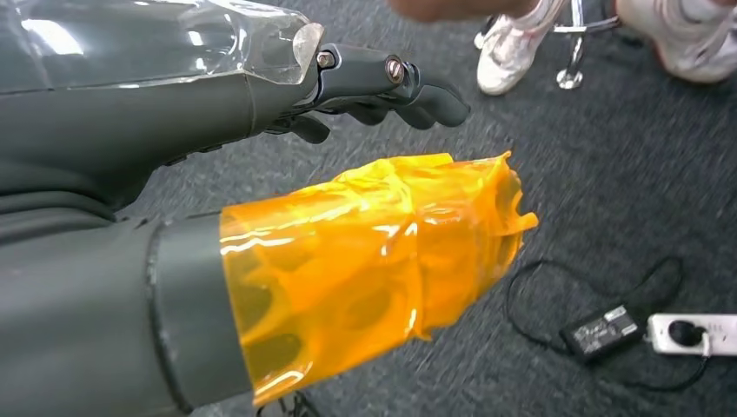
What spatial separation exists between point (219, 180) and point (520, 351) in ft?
2.286

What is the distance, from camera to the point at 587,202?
2.173 ft

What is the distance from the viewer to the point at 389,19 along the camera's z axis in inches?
35.90

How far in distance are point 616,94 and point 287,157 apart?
0.681 m

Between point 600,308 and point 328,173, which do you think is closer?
point 600,308

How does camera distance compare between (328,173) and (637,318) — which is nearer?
(637,318)

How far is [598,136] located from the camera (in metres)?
0.697

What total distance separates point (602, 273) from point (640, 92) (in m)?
0.368

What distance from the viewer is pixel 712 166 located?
2.069 feet

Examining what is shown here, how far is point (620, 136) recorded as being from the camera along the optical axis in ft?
2.253

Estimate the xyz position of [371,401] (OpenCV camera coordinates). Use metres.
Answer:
(0.003, 0.319, 0.626)

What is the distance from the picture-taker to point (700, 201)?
2.028ft

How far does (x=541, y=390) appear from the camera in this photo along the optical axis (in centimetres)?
57.4

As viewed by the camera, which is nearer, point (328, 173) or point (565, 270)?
point (565, 270)

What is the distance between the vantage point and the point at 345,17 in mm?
946

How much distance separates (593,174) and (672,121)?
0.171 m

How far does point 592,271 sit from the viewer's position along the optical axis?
62.1 centimetres

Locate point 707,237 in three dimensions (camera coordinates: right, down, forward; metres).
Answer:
(0.547, 0.042, 0.599)

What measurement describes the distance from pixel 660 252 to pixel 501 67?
42.6cm

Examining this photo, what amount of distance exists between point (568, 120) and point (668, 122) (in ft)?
0.543

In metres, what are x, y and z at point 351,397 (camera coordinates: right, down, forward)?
(-0.031, 0.316, 0.635)
